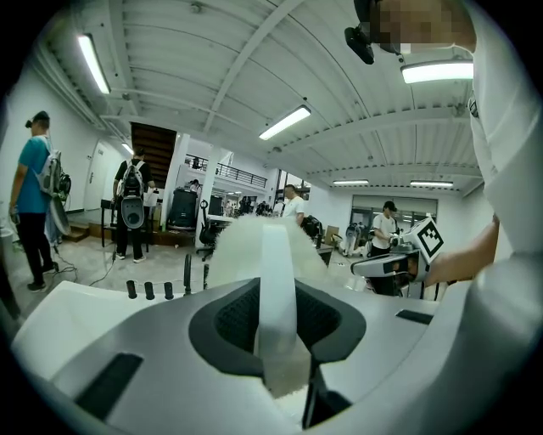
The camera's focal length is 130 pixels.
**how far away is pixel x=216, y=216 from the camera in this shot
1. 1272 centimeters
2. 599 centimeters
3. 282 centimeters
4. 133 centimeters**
3. 282 centimeters

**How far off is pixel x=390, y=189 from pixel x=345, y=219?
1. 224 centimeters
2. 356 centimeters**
1. 224 centimeters

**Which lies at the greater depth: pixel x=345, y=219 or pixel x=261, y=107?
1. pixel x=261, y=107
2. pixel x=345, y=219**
2. pixel x=345, y=219

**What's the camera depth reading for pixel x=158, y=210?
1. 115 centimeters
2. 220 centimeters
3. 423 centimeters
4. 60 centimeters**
2. 220 centimeters

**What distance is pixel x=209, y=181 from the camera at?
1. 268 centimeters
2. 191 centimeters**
1. 268 centimeters

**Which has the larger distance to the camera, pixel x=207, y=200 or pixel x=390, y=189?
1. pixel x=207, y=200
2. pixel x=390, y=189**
2. pixel x=390, y=189

